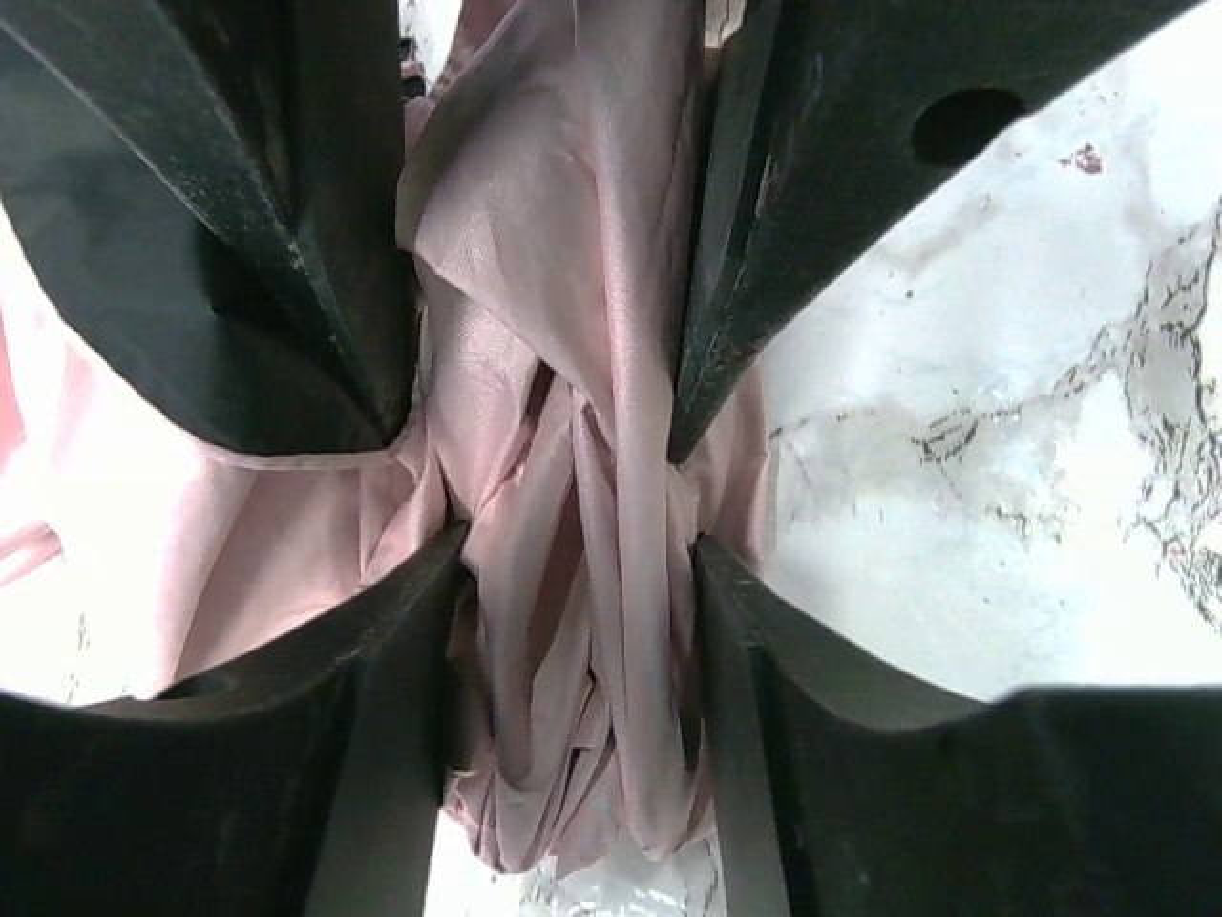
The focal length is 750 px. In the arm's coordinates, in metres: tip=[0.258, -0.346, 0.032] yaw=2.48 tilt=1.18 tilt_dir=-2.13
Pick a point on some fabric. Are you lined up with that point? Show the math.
Fabric: at (545, 190)
Where the gripper would land if lowered straight down: (583, 561)
Error right in the image ≈ 0.013 m (measured parallel to the ground, though from here the point appears left of the landing spot)
Error up in the image ≈ 0.037 m
Image right, in the arm's axes = (cos(yaw), sin(yaw)) = (cos(2.48), sin(2.48)) = (-0.789, 0.614)
Image up, in the arm's axes = (-sin(yaw), cos(yaw)) = (-0.614, -0.789)
Move = error right × image right + error up × image up = 0.013 × (-0.789, 0.614) + 0.037 × (-0.614, -0.789) = (-0.033, -0.021) m
Goal = tip + move = (0.258, -0.346) + (-0.033, -0.021) = (0.225, -0.367) m
Length of the move = √((-0.033)² + (-0.021)²) = 0.039 m
Lined up (within 0.02 m)? 0.039 ≥ 0.02, so no
